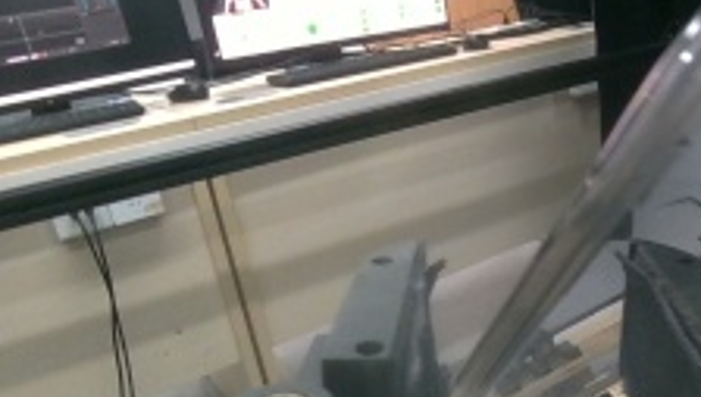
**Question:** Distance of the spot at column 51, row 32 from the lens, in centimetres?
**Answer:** Approximately 147.7 cm.

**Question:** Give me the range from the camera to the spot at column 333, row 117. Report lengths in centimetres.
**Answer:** Approximately 99.1 cm.

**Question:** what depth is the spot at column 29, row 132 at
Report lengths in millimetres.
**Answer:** Approximately 1364 mm.

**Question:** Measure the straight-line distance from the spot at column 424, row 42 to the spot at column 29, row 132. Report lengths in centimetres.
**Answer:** Approximately 90.0 cm.

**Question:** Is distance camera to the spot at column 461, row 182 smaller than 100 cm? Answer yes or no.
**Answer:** No.

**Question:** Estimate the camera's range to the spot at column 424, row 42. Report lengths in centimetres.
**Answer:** Approximately 174.4 cm.

